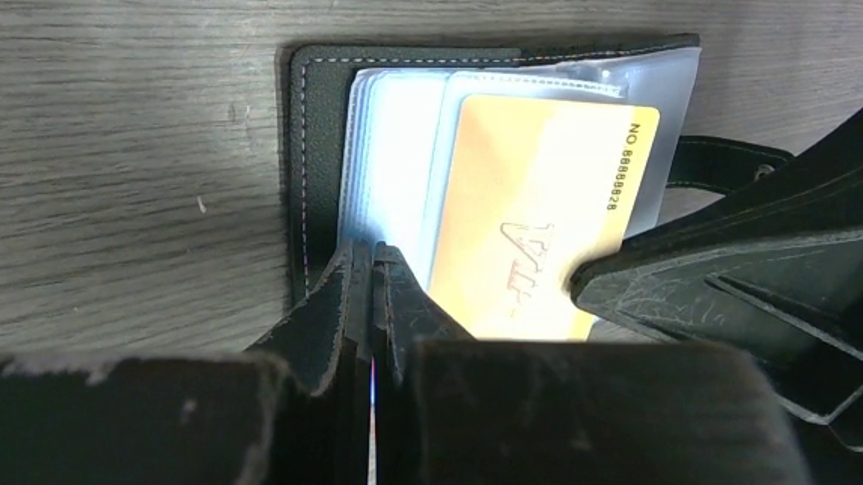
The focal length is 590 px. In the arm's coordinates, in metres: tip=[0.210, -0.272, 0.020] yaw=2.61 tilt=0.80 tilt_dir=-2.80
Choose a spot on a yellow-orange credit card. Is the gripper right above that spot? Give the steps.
Yellow-orange credit card: at (547, 170)
Spot straight below the gripper: (350, 246)
Gap right in the picture ≈ 0.045 m
Gap up in the picture ≈ 0.021 m
Picture right, in the arm's axes = (cos(yaw), sin(yaw)) = (cos(2.61), sin(2.61)) = (-0.862, 0.507)
Picture up, in the arm's axes = (-sin(yaw), cos(yaw)) = (-0.507, -0.862)
Move = gap right × picture right + gap up × picture up = 0.045 × (-0.862, 0.507) + 0.021 × (-0.507, -0.862) = (-0.049, 0.005) m
Target = tip + move = (0.210, -0.272) + (-0.049, 0.005) = (0.161, -0.267) m
Distance to move = √((-0.049)² + 0.005²) = 0.049 m
Lined up (within 0.02 m)? 0.049 ≥ 0.02, so no
